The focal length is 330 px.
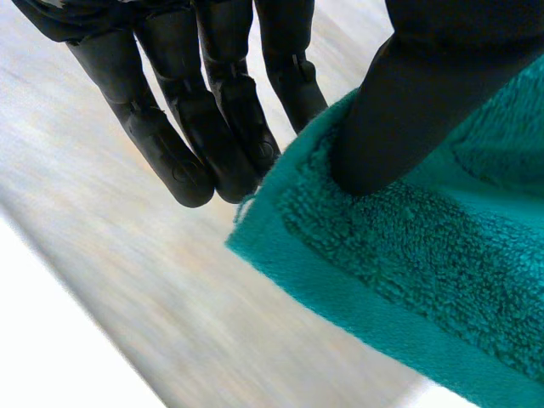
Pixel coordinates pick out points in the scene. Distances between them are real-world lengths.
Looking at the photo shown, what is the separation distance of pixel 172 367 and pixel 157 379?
30 mm

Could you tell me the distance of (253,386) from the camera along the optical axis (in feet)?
1.73

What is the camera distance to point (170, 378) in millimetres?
526

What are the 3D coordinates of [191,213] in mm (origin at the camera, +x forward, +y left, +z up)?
(539, 131, -11)

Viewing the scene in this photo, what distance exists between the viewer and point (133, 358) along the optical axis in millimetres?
527

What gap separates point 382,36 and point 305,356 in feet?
1.78

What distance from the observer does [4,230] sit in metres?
0.53

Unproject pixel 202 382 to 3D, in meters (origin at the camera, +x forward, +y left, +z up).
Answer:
(0.527, 0.111, -0.279)

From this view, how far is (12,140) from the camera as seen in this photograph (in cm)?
54.0

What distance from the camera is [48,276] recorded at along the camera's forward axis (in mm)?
528

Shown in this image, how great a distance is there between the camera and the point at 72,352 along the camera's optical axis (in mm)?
523

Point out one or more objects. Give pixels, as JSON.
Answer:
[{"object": "towel", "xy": [425, 256]}]

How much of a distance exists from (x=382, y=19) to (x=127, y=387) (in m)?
0.73

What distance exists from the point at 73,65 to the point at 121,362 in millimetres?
490

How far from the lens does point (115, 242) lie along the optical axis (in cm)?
53.5
